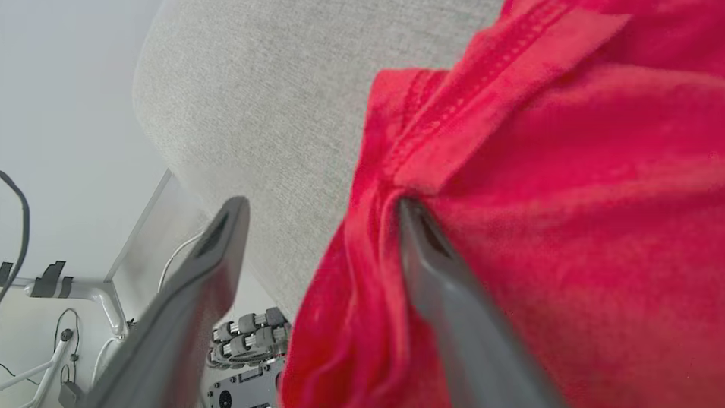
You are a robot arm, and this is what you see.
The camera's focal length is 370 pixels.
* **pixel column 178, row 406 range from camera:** 2.5 inches.
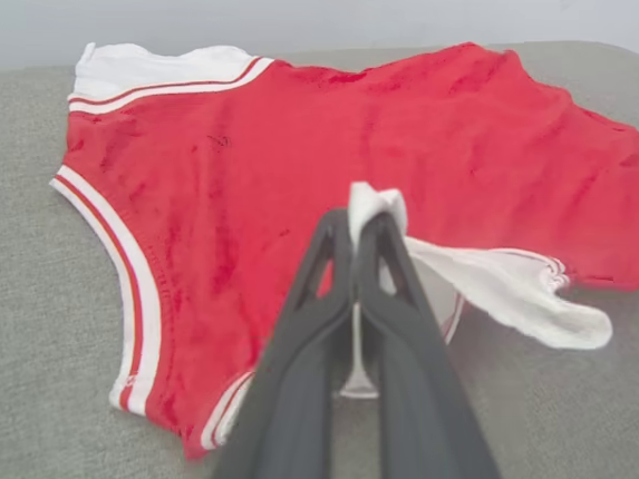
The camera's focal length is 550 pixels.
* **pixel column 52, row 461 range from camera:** 8.9 inches.
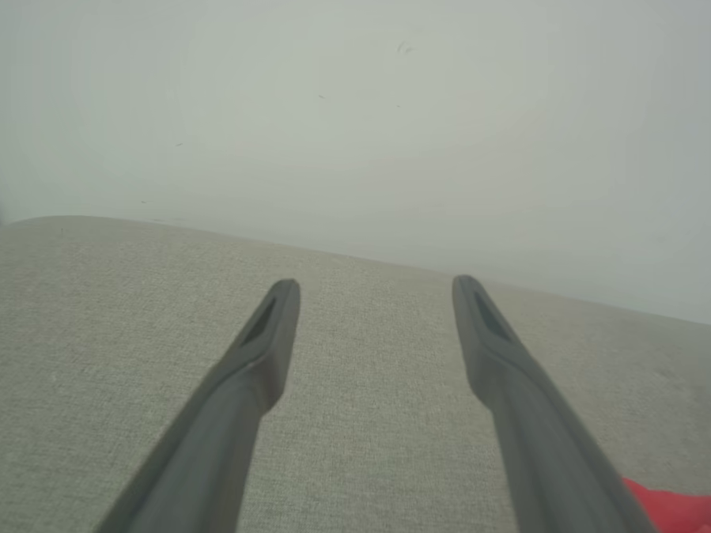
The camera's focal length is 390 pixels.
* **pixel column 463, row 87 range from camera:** 22.2 inches.
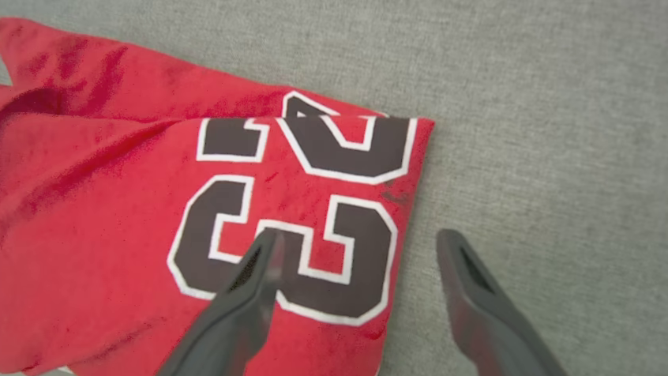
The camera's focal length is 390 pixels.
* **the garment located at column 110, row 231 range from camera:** 6.4 inches.
